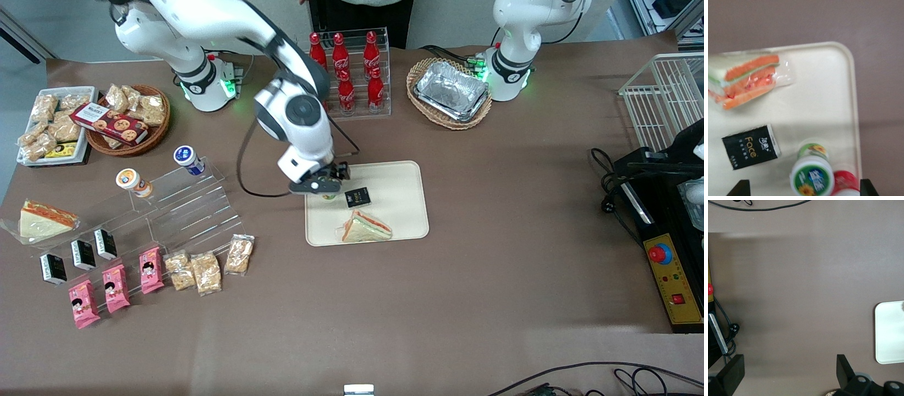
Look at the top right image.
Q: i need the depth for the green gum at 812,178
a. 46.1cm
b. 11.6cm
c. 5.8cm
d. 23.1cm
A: d
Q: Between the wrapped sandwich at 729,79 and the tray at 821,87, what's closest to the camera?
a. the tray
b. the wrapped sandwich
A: b
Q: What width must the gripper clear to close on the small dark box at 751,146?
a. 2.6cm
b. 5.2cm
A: b
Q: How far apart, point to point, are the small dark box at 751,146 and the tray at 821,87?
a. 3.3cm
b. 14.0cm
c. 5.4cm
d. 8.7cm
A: b
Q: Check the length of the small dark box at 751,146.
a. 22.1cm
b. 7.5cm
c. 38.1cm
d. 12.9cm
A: b
